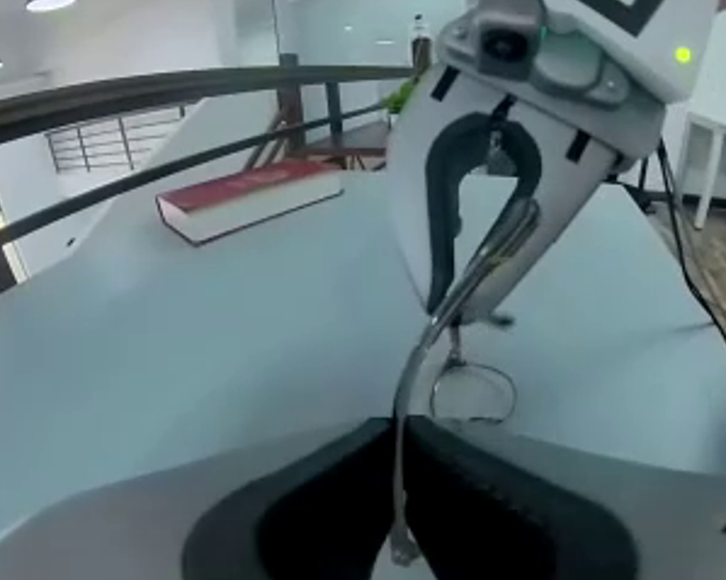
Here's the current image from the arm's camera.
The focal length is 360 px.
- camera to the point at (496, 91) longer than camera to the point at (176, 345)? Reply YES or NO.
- NO
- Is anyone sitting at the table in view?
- No, nobody is there.
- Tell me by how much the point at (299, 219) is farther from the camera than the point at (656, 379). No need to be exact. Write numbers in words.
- three hundred forty-nine millimetres
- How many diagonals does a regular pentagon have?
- A regular pentagon has five diagonals.
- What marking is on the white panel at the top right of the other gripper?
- A black, square-like marking
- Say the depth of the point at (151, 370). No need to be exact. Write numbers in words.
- two hundred seventy-eight millimetres
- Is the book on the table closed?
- Yes, the book is lying closed on the table.
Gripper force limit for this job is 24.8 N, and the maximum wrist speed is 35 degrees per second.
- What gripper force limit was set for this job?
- The gripper force limit was set at 24.8 N.
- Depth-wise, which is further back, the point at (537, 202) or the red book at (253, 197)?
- the red book at (253, 197)
